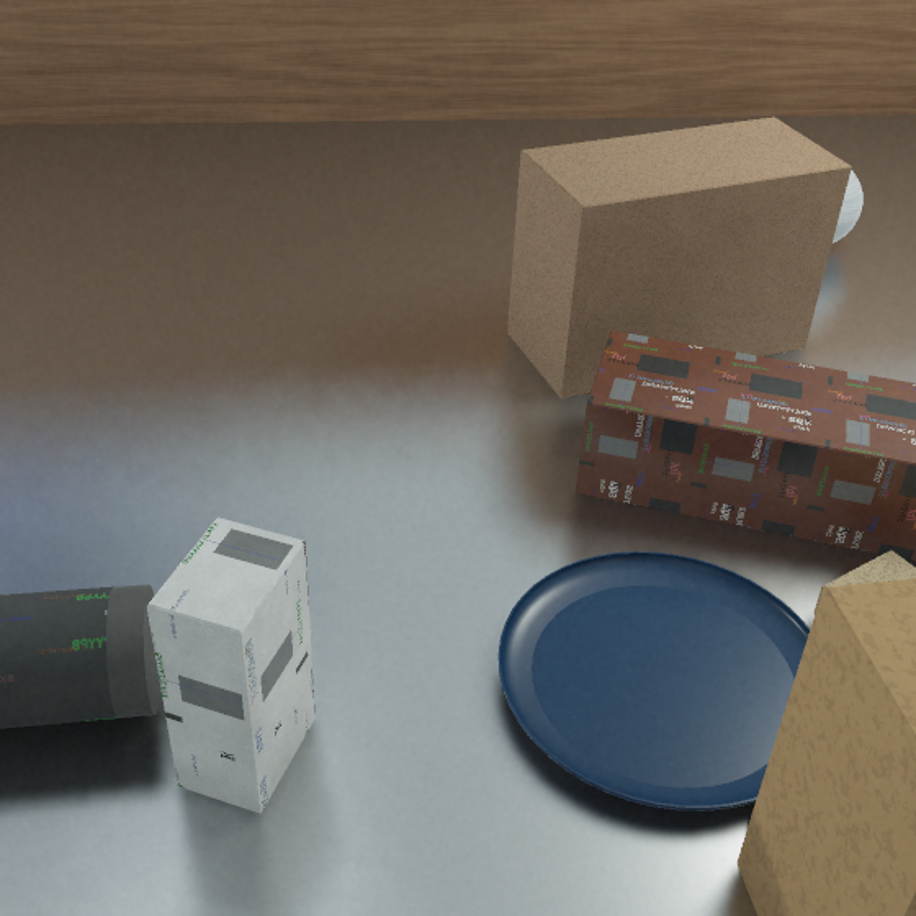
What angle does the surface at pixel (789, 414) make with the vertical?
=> 90°
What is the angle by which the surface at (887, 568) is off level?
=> 0°
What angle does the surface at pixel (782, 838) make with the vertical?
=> 0°
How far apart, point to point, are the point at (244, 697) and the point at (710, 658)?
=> 0.231 meters
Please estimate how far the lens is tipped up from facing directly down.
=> 52°
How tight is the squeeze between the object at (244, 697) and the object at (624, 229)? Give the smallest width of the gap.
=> 0.284 meters
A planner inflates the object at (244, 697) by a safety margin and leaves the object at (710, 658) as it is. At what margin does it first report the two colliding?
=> 0.083 meters
